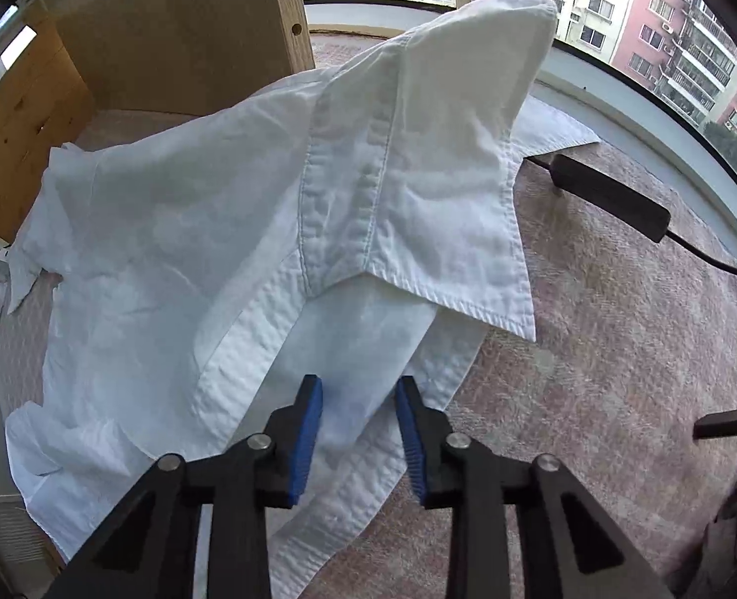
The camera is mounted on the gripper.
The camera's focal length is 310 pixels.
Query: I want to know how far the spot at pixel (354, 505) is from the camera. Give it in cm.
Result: 10 cm
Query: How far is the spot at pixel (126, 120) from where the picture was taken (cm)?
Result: 30 cm
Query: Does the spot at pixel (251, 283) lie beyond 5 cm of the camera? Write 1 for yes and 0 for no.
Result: 1
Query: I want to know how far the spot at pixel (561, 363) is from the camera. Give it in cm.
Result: 12 cm
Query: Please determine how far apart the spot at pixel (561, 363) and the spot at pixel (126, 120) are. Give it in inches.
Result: 23 in
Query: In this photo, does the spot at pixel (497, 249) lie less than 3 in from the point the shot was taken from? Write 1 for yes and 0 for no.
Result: 0
